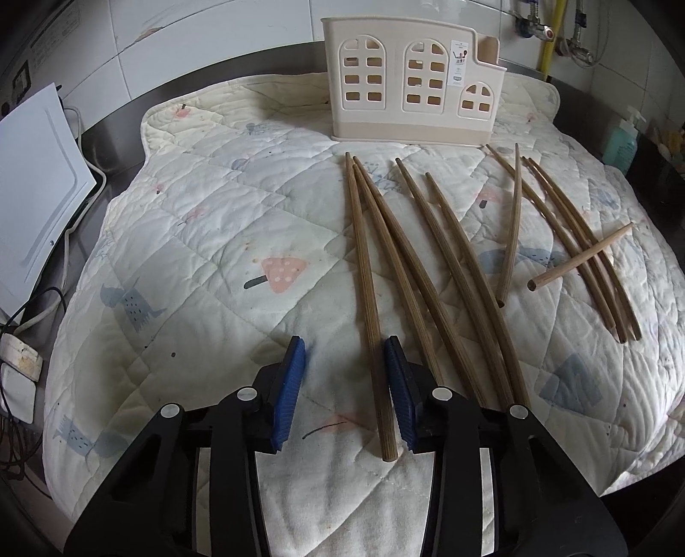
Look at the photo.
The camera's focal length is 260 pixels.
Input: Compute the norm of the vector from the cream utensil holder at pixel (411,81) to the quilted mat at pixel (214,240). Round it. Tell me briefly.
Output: About 23 cm apart.
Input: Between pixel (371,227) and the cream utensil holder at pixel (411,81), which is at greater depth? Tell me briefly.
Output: Looks like the cream utensil holder at pixel (411,81).
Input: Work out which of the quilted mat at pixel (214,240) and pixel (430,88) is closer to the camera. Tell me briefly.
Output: It's the quilted mat at pixel (214,240).
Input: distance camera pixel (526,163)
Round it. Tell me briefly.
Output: The camera is 24 cm from pixel (526,163).
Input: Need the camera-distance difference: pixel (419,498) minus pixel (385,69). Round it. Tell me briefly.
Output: Roughly -11 cm.
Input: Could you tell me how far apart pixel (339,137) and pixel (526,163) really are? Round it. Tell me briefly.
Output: Close to 22 cm.
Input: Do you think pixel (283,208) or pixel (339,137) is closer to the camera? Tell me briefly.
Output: Should be pixel (283,208).
